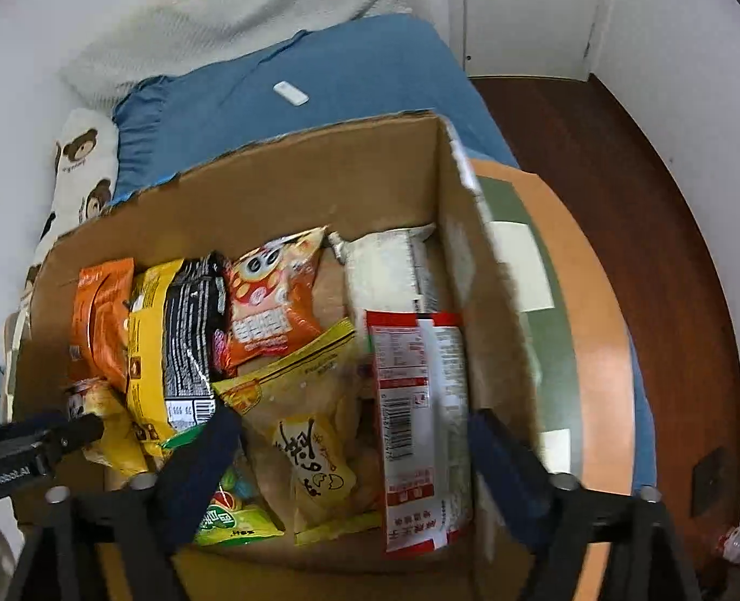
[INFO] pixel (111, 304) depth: 21.0 centimetres
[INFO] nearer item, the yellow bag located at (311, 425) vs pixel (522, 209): the yellow bag located at (311, 425)
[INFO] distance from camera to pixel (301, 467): 14.3 centimetres
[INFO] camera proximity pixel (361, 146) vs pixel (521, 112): pixel (361, 146)
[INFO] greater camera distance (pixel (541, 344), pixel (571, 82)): pixel (571, 82)
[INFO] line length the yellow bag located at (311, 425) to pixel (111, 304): 19.8 centimetres
